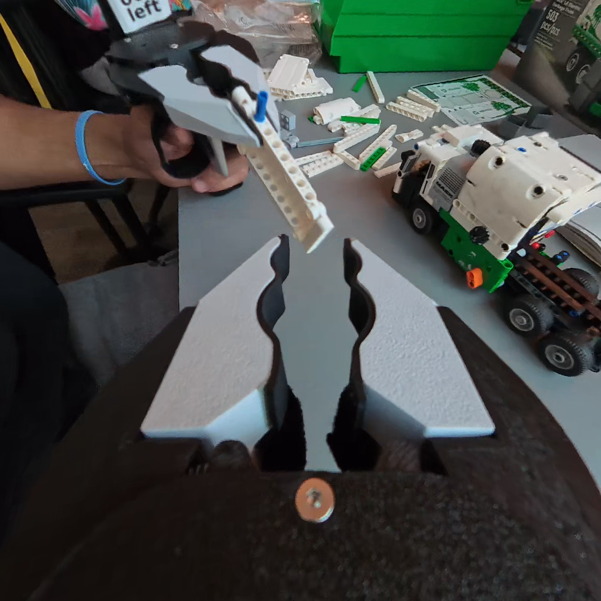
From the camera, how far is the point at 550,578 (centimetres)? 4.3 centimetres
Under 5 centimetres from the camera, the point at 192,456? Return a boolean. false
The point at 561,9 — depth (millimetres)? 376 millimetres
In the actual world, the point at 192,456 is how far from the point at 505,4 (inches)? 25.0 inches
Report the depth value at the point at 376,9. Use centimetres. 39.1 centimetres
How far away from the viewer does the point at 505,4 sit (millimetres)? 402 millimetres
